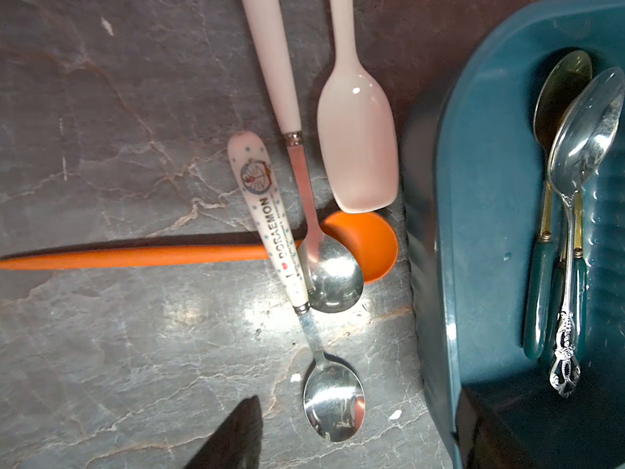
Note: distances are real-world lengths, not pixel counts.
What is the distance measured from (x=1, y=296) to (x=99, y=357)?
0.150ft

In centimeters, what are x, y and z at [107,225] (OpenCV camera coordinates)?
(-9.0, -0.4, 15.8)

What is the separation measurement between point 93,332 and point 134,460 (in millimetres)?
76

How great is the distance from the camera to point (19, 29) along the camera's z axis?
0.14 metres

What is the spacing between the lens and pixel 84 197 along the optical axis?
0.506 ft

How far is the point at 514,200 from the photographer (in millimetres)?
182

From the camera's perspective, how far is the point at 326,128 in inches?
5.81

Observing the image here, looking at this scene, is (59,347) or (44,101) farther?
(59,347)

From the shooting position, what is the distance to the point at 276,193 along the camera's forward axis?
0.14 m

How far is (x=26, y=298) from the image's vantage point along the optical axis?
162mm

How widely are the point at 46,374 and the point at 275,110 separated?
0.16m

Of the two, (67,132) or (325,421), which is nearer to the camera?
(67,132)

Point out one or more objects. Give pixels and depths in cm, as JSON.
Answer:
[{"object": "ornate steel spoon", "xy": [584, 148], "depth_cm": 15.9}, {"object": "white-handled spoon", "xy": [264, 42], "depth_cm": 13.6}, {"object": "pink spoon", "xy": [355, 148], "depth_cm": 14.9}, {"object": "Doraemon spoon", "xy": [270, 226], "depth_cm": 14.5}, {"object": "orange spoon", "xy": [158, 255], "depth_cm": 16.0}]

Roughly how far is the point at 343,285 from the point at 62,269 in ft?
0.42

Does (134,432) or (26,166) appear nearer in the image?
(26,166)

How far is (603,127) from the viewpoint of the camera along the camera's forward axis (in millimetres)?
155

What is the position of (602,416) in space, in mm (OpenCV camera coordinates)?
(204, 120, 193)

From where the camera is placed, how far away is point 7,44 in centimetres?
13.7
